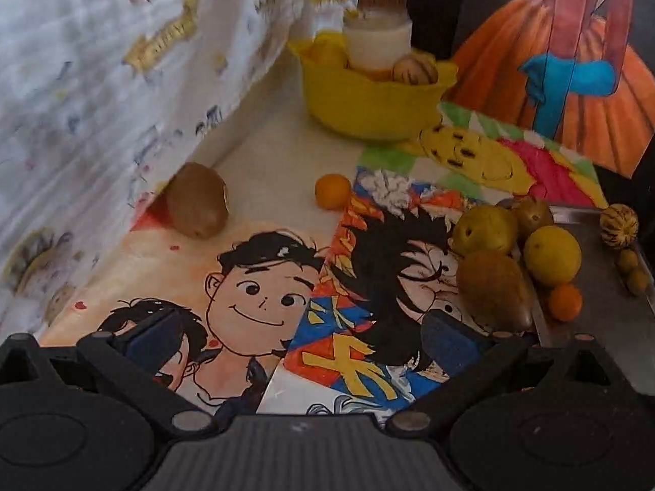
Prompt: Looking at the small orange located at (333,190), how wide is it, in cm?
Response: 3.6 cm

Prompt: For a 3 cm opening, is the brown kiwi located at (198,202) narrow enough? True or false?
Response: false

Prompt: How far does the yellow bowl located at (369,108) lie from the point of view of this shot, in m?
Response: 0.399 m

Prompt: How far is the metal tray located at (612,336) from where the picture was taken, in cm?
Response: 24.8 cm

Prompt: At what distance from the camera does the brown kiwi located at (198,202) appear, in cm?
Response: 28.4 cm

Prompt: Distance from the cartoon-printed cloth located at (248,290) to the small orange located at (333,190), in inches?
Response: 4.9 in

